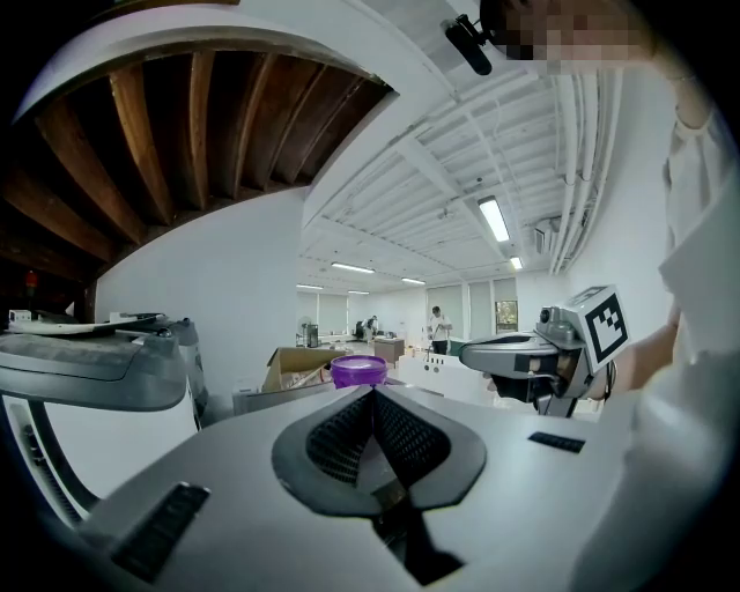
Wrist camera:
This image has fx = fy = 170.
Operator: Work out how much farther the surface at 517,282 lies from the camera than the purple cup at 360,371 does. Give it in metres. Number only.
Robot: 4.0
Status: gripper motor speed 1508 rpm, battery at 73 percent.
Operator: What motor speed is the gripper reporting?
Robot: The gripper motor speed is reported as 1508 rpm.
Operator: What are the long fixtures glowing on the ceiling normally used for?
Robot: Lighting the room
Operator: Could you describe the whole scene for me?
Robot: This is a wide fisheye view of a bright, white-walled room, with a gripper's dark jaws in the foreground and a purple container just beyond them. Exposed dark wooden beams curve across the upper left, while white pipes and lights run along the ceiling on the right. Someone in a pale top is close by on the right, and another person stands farther back in the room.
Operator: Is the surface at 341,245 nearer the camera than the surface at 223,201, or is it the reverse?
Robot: surface at 223,201
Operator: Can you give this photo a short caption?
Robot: Gripper's view of a bright white workshop
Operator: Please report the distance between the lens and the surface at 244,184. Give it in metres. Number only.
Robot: 1.2
